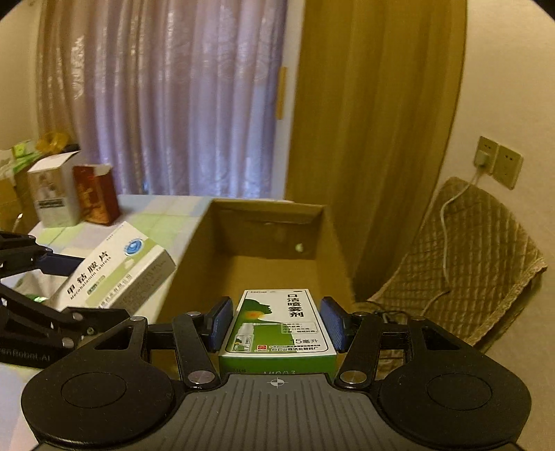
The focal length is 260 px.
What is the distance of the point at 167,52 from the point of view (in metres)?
1.085

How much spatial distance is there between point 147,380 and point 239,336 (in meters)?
0.056

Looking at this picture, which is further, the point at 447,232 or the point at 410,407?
the point at 447,232

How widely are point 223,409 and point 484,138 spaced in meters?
0.779

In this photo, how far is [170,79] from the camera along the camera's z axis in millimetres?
1187

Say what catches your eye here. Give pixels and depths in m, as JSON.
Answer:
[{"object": "tabletop", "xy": [155, 215], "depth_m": 0.638}, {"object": "empty-looking cardboard box", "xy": [267, 236], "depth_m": 0.498}, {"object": "green spray box", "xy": [278, 326], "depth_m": 0.112}]

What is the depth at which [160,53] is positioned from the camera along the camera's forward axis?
1.092 m

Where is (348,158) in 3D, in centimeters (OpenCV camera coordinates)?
(20.5, -23.1, 68.4)

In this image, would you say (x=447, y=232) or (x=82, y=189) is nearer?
(x=82, y=189)

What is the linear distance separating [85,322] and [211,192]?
5.153 feet

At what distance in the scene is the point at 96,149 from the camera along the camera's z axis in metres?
1.343

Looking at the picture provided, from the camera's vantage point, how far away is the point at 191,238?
35.8 centimetres

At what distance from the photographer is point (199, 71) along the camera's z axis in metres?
1.199

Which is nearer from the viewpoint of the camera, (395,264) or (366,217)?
(366,217)

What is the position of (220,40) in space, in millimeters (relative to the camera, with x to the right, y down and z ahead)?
(-295, -1091, 1088)

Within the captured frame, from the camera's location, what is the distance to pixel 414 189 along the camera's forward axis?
2.435ft

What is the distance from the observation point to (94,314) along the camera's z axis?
0.135 meters

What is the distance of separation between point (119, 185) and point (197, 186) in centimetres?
54.6
